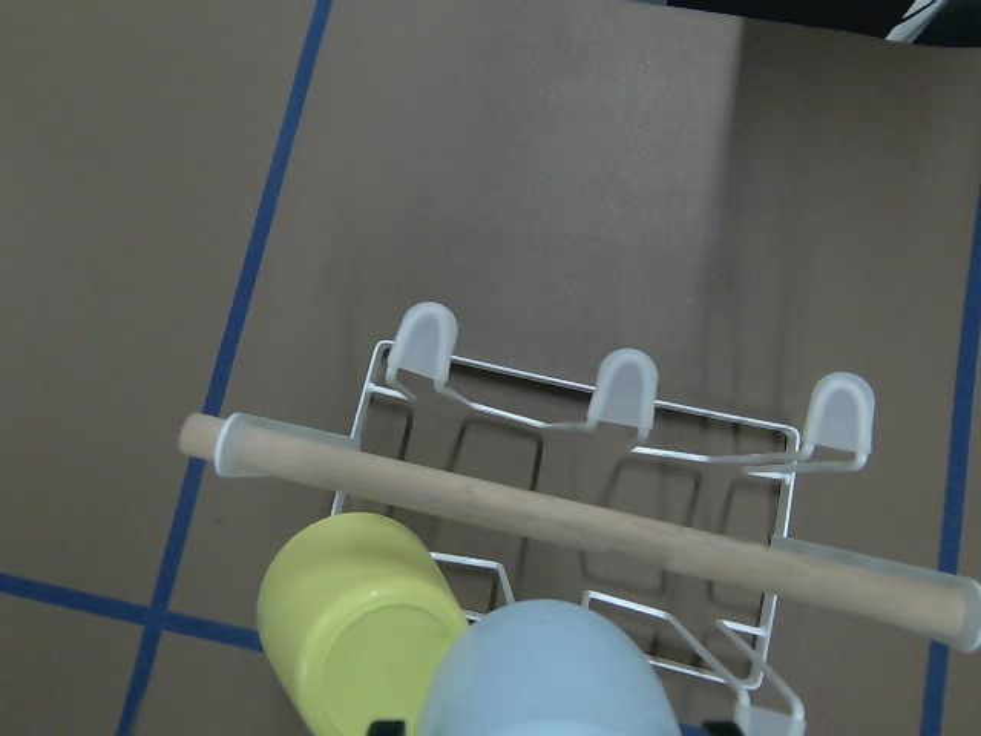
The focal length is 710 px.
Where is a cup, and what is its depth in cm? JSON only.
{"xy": [543, 667], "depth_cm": 14.6}
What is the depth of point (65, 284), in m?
0.411
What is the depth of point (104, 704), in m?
0.371
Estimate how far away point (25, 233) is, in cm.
41.8
